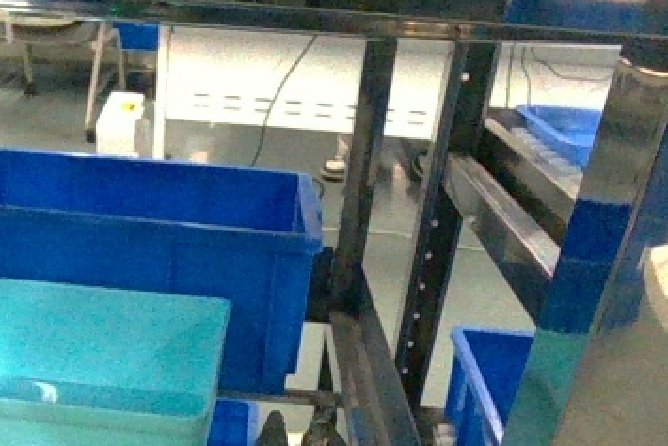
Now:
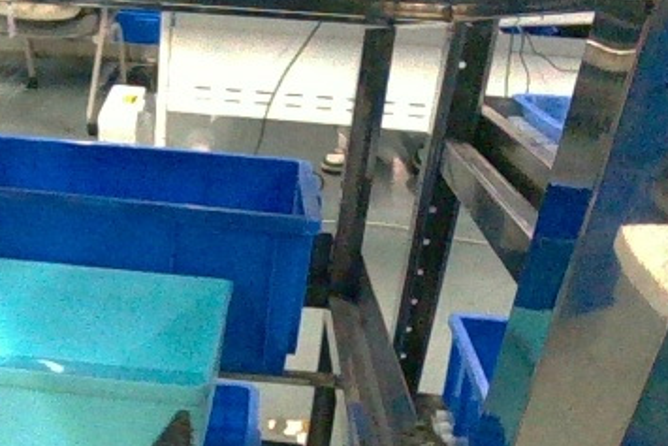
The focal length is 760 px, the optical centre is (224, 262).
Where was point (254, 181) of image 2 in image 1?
[254, 196]
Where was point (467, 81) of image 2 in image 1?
[470, 94]
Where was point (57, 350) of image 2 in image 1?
[52, 371]
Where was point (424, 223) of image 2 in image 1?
[427, 236]
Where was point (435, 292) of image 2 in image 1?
[438, 306]
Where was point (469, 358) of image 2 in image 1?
[472, 372]
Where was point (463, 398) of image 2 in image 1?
[466, 412]
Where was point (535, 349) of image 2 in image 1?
[555, 406]
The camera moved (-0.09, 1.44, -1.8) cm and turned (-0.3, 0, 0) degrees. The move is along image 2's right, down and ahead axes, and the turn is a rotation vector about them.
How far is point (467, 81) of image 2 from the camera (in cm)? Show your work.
In image 1: (470, 94)
Lens distortion: small
With the camera's turn undone = (470, 94) rotated by (0.3, 0, 0) degrees = (470, 90)
Shift in y = 90 - 81 = 9 px, too small to triangulate
Depth by eye: about 89.3 cm
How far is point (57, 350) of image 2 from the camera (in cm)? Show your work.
In image 1: (52, 371)
Lens distortion: small
With the camera's turn undone = (52, 371) rotated by (0.3, 0, 0) degrees = (52, 367)
Shift in y = 367 - 350 = 17 px
Pixels from centre = 367 - 262 = 105 px
Depth = (focal length * move down - pixels from centre * move ahead) / shift = (760 * 1.44 - 105 * (-1.8)) / 17 = (1094.4 - (-189)) / 17 = 1283.4 / 17 = 75.5 cm
